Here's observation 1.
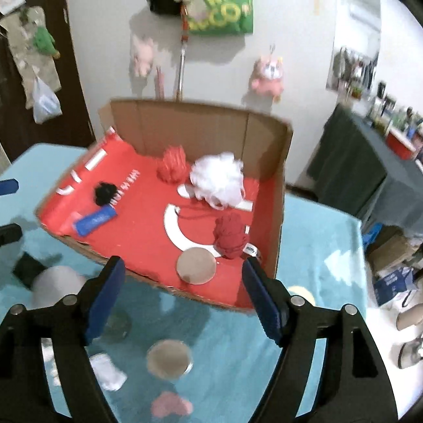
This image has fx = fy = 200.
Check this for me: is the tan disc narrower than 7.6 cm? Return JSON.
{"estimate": true}
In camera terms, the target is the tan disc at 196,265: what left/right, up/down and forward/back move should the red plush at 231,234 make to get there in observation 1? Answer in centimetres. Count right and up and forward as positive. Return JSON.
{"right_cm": -4.8, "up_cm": -4.1, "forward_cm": -0.3}
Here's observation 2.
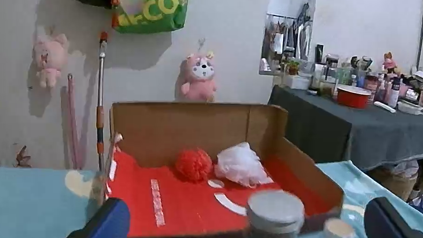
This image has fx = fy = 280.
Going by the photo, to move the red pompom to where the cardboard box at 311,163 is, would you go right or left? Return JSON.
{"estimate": "right"}
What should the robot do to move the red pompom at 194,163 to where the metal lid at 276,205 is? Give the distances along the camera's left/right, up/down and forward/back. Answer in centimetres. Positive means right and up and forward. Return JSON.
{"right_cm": 12.7, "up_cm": -0.3, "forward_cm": -24.8}
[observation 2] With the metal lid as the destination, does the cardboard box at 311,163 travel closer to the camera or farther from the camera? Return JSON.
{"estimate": "closer"}
